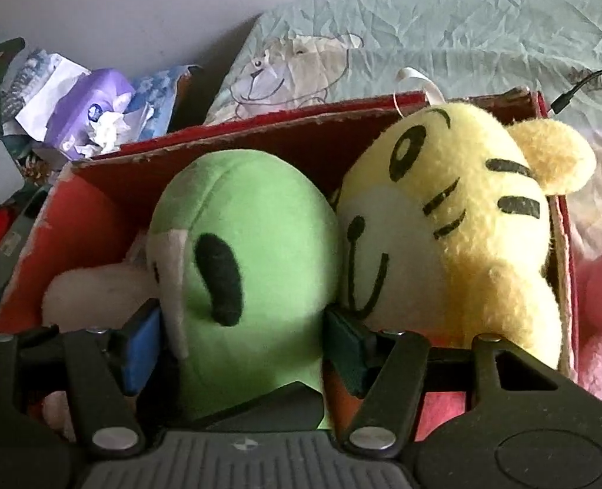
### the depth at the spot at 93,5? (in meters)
0.599 meters

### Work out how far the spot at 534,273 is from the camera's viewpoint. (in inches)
4.4 inches

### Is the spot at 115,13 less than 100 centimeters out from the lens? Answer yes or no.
yes

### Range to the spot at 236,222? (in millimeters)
122 millimeters

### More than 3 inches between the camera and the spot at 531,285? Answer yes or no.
yes

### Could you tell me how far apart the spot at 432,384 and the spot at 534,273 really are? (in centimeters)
4.9 centimeters

